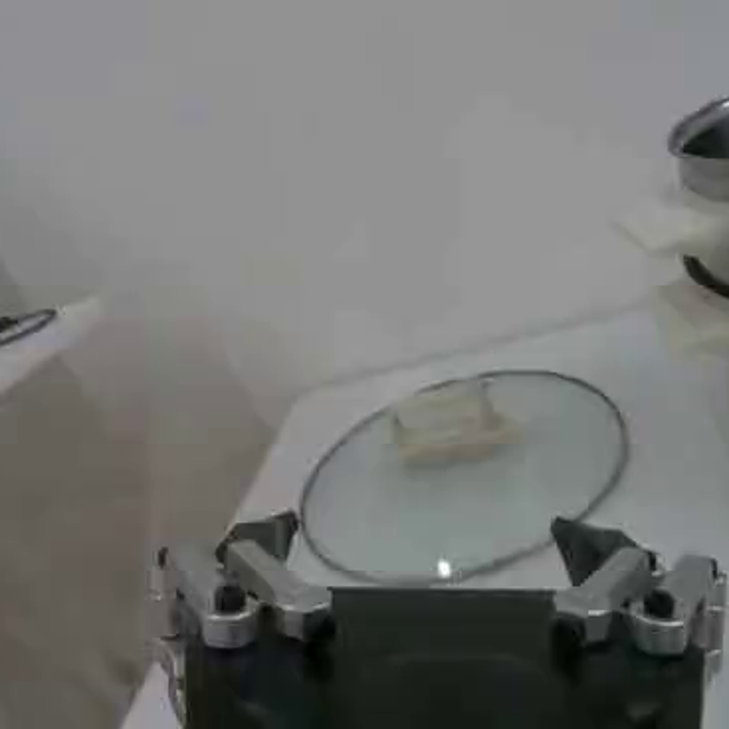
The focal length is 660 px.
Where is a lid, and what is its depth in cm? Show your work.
Pixel: (440, 490)
Endpoints: (311, 549), (615, 407)
Apparent size = √((615 − 311)² + (549 − 407)²) = 336 px
True size ≈ 28.4 cm
Distance = focal length × true size / apparent size = 660 × 28.4 / 336 = 55.8 cm
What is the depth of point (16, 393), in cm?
93.5
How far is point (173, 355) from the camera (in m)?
0.858
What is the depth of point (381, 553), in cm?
50.8
